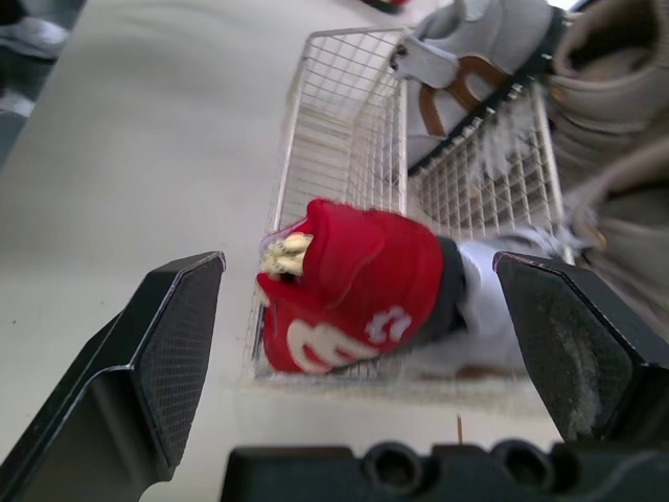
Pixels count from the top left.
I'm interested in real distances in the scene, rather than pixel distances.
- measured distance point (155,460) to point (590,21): 0.267 meters
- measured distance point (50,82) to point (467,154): 0.325 meters
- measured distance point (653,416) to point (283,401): 0.237 meters
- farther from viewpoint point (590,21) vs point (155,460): point (590,21)
